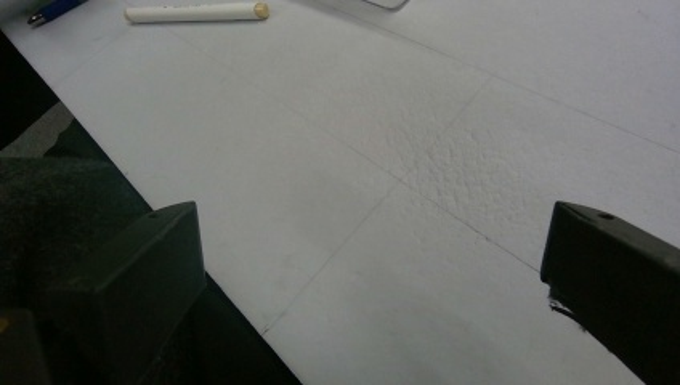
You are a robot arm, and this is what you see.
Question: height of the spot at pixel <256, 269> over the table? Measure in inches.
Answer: Its height is 0.0 inches.

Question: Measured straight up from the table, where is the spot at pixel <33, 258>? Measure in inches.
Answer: Its height is 0.9 inches.

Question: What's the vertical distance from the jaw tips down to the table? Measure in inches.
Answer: The drop is 2.8 inches.

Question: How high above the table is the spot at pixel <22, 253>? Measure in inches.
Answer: Its height is 1.1 inches.

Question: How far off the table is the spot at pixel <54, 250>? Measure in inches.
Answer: Its height is 0.7 inches.

